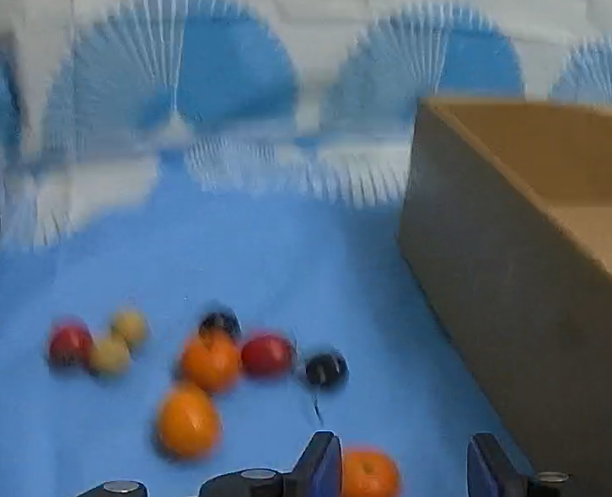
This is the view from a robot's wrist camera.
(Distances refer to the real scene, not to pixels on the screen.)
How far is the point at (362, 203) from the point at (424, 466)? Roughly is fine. It comes to 12 inches.
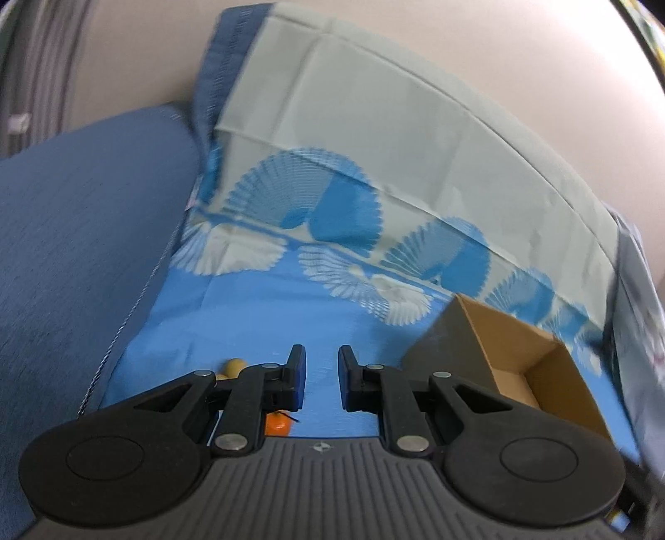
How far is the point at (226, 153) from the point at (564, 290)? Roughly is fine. It comes to 37 inches.
